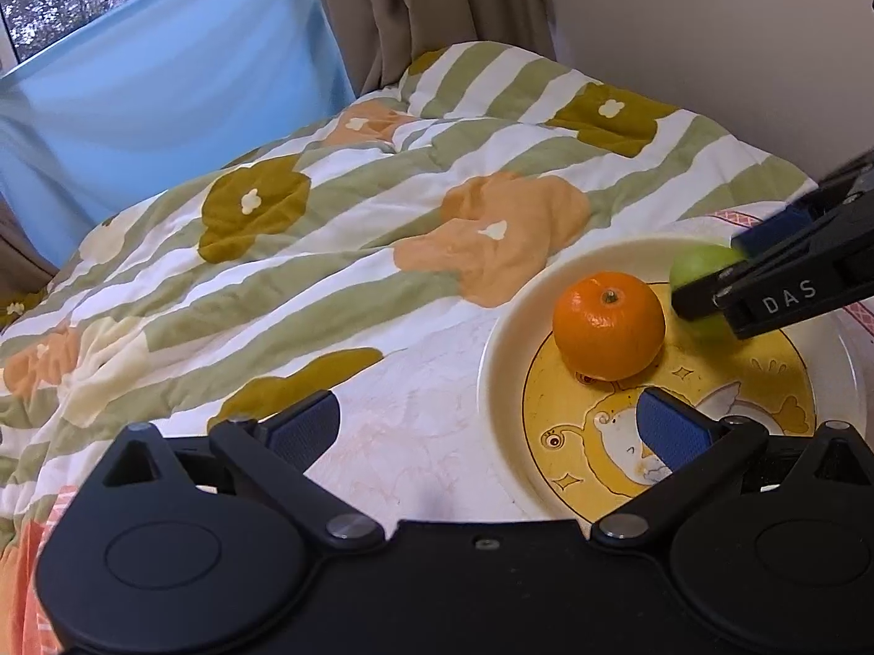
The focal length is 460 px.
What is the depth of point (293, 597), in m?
0.045
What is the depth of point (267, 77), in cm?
113.3
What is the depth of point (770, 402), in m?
0.209
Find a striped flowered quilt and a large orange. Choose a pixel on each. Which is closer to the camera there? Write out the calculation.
Striped flowered quilt: pixel (242, 291), depth ≈ 63.8 cm
Large orange: pixel (607, 322), depth ≈ 22.0 cm
Depths: 22.0 < 63.8
Closer to the camera: large orange
